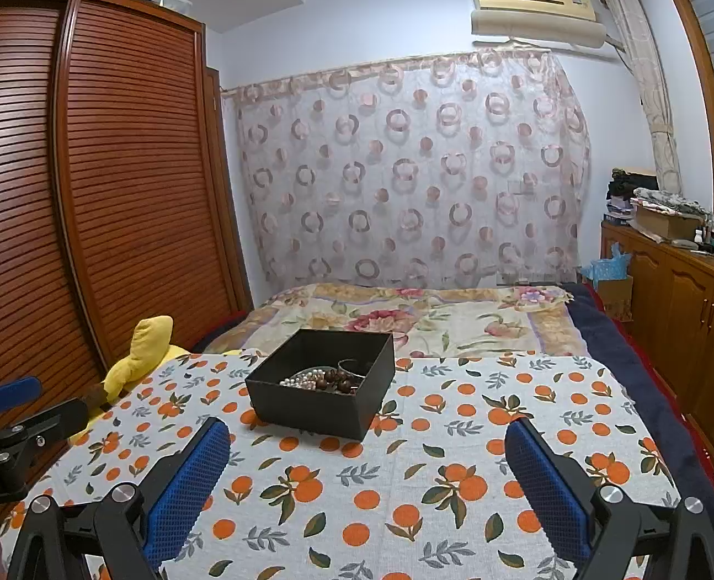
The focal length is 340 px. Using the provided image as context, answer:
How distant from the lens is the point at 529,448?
8.4cm

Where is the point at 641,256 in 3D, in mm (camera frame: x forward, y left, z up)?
(1324, -1487, 226)

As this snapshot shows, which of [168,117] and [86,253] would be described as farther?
[168,117]

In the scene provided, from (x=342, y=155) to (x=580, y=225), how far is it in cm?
161.0

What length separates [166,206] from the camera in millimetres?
1070

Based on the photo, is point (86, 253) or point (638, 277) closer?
point (86, 253)

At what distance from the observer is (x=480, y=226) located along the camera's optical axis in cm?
202.9

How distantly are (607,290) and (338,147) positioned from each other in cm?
181.0

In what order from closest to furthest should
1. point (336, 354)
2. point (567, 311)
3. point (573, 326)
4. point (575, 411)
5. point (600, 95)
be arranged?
point (575, 411), point (336, 354), point (573, 326), point (567, 311), point (600, 95)

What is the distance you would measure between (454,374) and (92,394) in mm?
653

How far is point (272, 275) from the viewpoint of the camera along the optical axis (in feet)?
8.095

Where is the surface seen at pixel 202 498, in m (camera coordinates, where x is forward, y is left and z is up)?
(0.082, 0.049, -0.063)

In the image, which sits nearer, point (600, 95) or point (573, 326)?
point (573, 326)

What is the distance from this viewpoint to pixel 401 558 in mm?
181

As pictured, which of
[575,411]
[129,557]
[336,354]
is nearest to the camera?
[129,557]

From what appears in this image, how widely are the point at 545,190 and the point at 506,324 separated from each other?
1.208 metres

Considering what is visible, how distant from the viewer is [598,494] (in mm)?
54

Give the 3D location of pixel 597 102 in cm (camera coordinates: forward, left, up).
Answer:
(154.3, -152.0, 128.0)

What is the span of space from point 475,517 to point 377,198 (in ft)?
6.779

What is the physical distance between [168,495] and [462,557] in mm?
209

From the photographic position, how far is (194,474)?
0.080 m

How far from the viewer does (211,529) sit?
0.697 feet

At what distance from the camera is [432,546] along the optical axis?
18.7 centimetres
